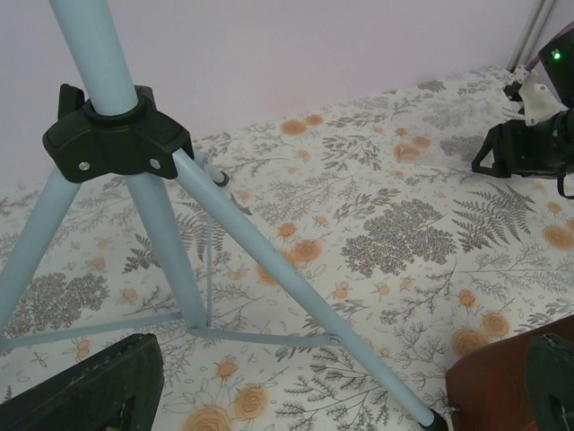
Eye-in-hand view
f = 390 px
The thin metal rod near (59, 192): lateral and vertical shift needed to align the TCP?
A: right 5 inches / up 0 inches
B: left 5 inches / up 0 inches
B
Along the gripper's pointing direction, how far is the fingertip plane from the thin metal rod near (59, 192)?
A: 1 inch
B: 4 inches
C: 2 inches
D: 7 inches
B
